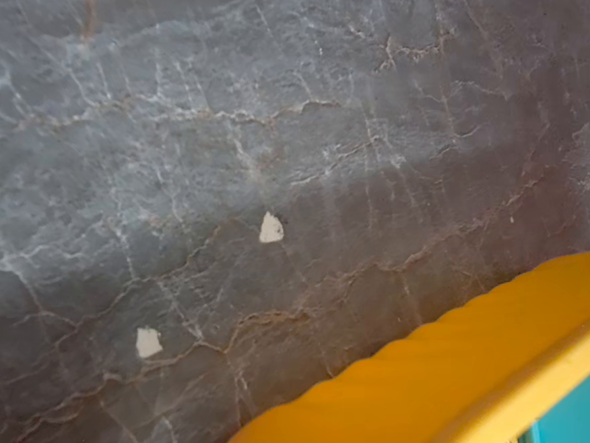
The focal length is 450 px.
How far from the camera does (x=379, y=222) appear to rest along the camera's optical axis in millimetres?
164

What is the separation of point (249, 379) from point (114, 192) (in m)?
0.059

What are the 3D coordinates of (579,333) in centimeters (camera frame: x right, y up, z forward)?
(5.0, -2.0, 9.5)

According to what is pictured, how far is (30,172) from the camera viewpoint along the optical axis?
0.301ft

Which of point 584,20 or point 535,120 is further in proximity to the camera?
point 584,20

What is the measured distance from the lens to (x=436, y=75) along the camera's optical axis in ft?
0.639

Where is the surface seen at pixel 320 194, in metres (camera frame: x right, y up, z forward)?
(0.006, 0.007, 0.148)

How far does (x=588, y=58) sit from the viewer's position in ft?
0.922

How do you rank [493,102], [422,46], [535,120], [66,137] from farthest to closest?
1. [535,120]
2. [493,102]
3. [422,46]
4. [66,137]

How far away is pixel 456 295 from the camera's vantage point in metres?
0.187

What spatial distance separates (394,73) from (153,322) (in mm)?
122

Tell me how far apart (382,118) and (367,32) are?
0.027 m

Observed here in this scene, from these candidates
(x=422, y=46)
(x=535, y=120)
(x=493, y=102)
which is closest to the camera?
(x=422, y=46)

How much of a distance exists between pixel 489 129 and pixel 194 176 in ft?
0.462

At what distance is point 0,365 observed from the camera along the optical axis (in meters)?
0.081

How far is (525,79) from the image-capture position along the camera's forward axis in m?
0.238

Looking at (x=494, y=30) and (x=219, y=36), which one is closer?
(x=219, y=36)

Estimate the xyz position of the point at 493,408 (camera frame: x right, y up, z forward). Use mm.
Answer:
(28, -26, 73)

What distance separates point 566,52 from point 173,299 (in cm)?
23.7

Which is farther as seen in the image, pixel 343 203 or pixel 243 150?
pixel 343 203

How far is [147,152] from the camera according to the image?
4.39 inches

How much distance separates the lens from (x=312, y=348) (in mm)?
137

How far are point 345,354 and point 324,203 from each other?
1.74 inches
